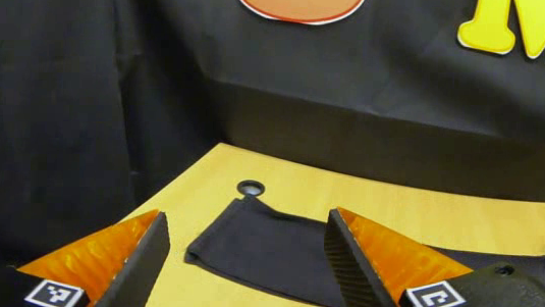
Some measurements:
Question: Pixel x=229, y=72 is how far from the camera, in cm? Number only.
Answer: 64.3

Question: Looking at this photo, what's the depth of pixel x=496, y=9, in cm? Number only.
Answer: 41.6

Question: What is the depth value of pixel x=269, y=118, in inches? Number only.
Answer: 27.1

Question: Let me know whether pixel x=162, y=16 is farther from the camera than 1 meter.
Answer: No

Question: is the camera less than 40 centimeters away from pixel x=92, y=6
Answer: No

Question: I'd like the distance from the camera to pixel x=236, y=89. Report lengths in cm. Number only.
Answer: 65.8

